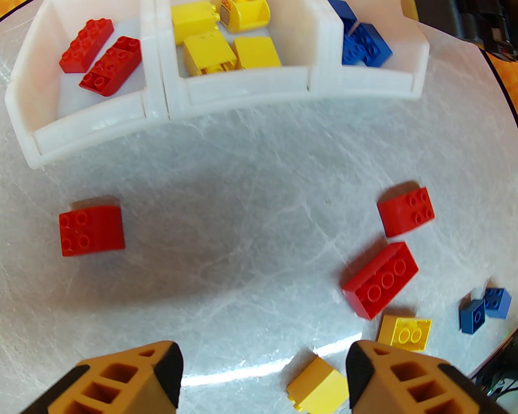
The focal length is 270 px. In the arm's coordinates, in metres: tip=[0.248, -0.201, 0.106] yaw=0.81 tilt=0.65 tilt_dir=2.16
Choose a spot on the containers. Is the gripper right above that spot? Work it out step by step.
Containers: pixel (242, 85)
Going straight down, the gripper lands at: (220, 302)
Offset right in the image ~ 0.006 m
Offset up in the image ~ 0.147 m
Image right, in the arm's axes = (cos(yaw), sin(yaw)) = (cos(0.81), sin(0.81)) = (0.689, 0.724)
Image up, in the arm's axes = (-sin(yaw), cos(yaw)) = (-0.724, 0.689)
Move = offset right * image right + offset up * image up = 0.006 * (0.689, 0.724) + 0.147 * (-0.724, 0.689) = (-0.102, 0.106) m
Target = tip + move = (0.248, -0.201) + (-0.102, 0.106) = (0.146, -0.095) m
Length of the move = sqrt((-0.102)**2 + 0.106**2) = 0.147 m
Lined up (within 0.02 m)? 0.147 >= 0.02, so no
